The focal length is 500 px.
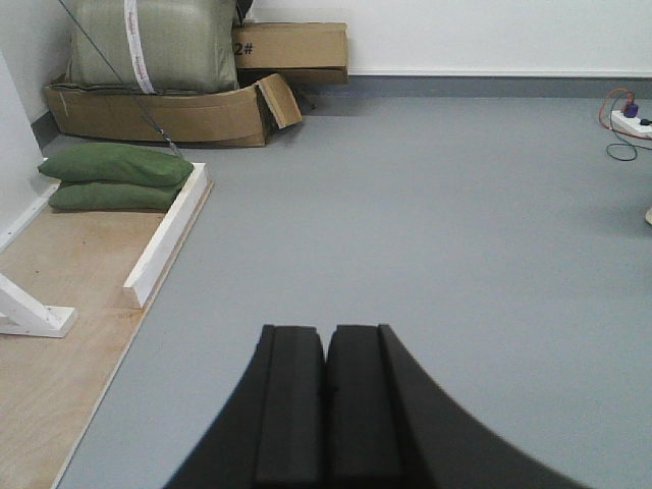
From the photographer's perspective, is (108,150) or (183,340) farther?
(108,150)

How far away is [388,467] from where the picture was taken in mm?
93

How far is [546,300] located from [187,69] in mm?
1484

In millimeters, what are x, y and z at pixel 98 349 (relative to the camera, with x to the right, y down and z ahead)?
(-569, 306, 1273)

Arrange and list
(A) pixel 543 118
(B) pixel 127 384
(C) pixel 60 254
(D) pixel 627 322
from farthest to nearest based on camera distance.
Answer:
(A) pixel 543 118
(C) pixel 60 254
(D) pixel 627 322
(B) pixel 127 384

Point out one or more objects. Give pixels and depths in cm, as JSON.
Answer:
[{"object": "olive sack", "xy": [163, 45], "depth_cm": 191.1}]

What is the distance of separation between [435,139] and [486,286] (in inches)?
36.76

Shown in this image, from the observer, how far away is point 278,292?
143.7cm

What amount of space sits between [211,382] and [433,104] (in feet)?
5.892

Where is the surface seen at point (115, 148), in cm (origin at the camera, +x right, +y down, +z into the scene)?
(-71.0, -27.1, 171.7)

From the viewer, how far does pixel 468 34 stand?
236.1 centimetres

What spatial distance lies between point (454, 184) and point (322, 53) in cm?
82.1

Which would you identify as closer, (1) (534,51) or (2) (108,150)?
(2) (108,150)

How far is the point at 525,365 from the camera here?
1.215 meters

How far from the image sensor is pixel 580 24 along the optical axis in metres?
2.296

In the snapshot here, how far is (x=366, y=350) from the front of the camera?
0.415 feet

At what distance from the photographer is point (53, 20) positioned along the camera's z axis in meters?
2.210

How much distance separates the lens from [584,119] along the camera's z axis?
2303mm
